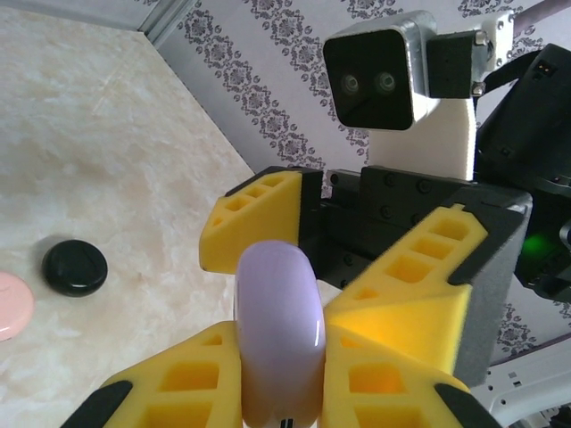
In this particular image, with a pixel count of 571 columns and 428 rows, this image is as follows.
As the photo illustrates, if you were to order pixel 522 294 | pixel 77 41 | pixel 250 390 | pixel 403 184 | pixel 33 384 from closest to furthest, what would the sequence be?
pixel 250 390
pixel 403 184
pixel 33 384
pixel 77 41
pixel 522 294

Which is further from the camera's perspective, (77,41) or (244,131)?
(244,131)

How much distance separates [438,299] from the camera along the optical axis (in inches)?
3.44

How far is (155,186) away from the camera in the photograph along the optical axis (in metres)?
0.438

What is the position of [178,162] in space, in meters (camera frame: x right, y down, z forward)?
(-0.145, -0.078, 0.506)

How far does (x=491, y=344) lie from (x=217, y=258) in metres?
0.104

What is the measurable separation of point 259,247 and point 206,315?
323 millimetres

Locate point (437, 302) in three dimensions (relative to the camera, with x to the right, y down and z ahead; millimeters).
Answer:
(40, 22, 88)

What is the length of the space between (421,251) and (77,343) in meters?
0.268

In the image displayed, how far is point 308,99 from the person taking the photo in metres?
0.679

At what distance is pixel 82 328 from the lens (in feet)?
0.903

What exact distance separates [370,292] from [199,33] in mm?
729

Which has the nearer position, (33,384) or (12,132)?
(33,384)

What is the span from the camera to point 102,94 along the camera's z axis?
0.454 metres

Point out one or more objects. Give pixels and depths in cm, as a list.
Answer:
- black round case (75, 267): 27.8 cm

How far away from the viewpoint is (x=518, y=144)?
181mm

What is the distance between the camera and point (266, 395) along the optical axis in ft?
0.233

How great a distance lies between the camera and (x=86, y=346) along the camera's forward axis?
27.1 cm
